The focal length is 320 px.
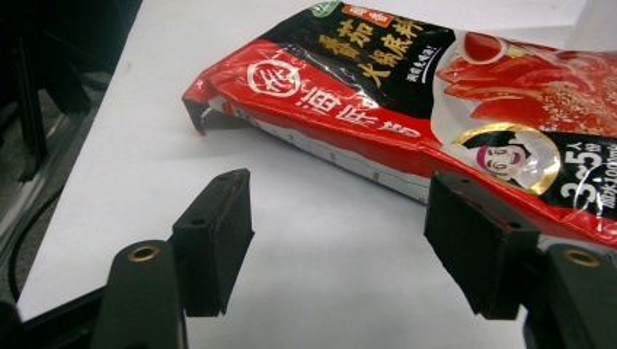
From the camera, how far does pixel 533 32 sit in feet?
0.850

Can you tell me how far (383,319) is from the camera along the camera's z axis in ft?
0.366

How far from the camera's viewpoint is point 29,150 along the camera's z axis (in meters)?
1.014

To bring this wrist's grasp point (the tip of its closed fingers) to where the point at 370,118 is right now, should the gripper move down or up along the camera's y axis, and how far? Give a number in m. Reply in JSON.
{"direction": "up", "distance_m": 0.035}

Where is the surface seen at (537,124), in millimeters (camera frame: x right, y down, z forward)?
(92, -20, 126)

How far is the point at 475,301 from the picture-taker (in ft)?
0.243

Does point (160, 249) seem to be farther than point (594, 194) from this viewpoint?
No

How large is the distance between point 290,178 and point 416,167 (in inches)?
2.33

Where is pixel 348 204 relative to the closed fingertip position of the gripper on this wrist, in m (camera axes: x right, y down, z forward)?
(0.008, 0.006, 0.030)

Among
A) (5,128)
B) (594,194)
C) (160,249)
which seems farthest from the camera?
(5,128)

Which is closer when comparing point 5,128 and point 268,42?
point 268,42

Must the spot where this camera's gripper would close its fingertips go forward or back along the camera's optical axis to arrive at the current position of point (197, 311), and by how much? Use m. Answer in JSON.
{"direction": "back", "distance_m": 0.044}

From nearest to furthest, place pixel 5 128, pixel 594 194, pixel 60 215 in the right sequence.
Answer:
pixel 594 194
pixel 60 215
pixel 5 128

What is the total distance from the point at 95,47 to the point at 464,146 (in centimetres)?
143.9

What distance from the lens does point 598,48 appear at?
202mm

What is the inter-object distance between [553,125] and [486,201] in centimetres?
7.5

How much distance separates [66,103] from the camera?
1.179 m

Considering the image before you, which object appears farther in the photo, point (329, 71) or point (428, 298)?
point (329, 71)

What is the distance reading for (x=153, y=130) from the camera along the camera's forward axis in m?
0.177

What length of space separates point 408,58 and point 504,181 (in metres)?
0.102

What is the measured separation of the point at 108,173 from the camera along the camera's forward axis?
0.155 meters

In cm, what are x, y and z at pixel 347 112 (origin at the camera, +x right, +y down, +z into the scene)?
(1.8, -3.0, 15.3)

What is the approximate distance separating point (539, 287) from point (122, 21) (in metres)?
1.472

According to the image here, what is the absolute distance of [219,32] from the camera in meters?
0.255

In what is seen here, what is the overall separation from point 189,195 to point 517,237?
0.129 metres

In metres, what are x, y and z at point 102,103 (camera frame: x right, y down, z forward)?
(-0.127, -0.044, 0.193)

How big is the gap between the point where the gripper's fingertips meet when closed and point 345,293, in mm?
37
